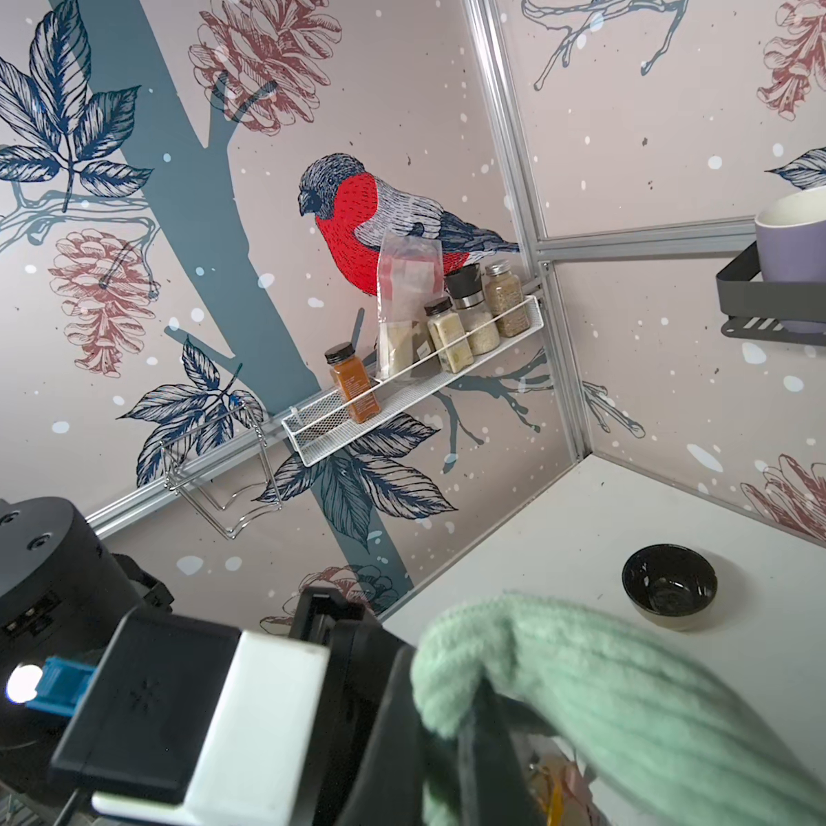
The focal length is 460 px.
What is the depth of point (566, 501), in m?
0.892
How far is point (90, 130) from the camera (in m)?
0.545
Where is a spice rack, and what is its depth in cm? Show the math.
Position in the image: (319, 425)
Opposite edges: (291, 441), (542, 316)
Apparent size = √((542 − 291)² + (441 − 316)²) = 280 px
Physical size ≈ 45.0 cm
Depth = focal length × physical size ÷ apparent size = 460 × 45.0 ÷ 280 = 73.9 cm
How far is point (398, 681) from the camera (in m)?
0.084
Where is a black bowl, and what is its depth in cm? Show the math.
Position in the image: (667, 575)
Opposite edges: (646, 612), (690, 550)
Apparent size = √((690 − 646)² + (612 − 550)²) = 76 px
Physical size ≈ 10.1 cm
Depth = focal length × physical size ÷ apparent size = 460 × 10.1 ÷ 76 = 61.1 cm
